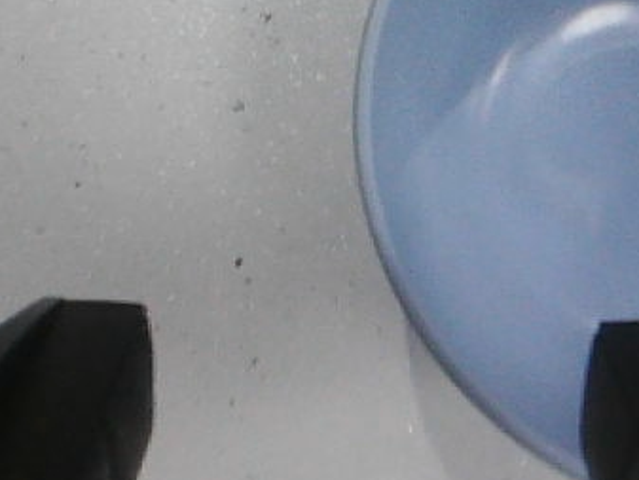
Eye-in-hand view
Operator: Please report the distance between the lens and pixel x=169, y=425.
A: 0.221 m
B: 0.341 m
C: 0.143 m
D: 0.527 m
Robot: A: 0.221 m
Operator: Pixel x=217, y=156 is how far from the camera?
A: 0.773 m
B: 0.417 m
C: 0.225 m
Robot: C: 0.225 m
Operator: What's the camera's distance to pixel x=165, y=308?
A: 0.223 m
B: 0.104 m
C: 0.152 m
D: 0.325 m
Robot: A: 0.223 m
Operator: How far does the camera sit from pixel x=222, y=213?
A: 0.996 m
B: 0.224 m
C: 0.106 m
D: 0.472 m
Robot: B: 0.224 m
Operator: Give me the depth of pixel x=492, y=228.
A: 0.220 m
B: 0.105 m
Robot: A: 0.220 m
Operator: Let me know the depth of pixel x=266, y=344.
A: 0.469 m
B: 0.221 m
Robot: B: 0.221 m
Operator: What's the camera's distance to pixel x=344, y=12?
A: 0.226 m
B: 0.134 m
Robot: A: 0.226 m
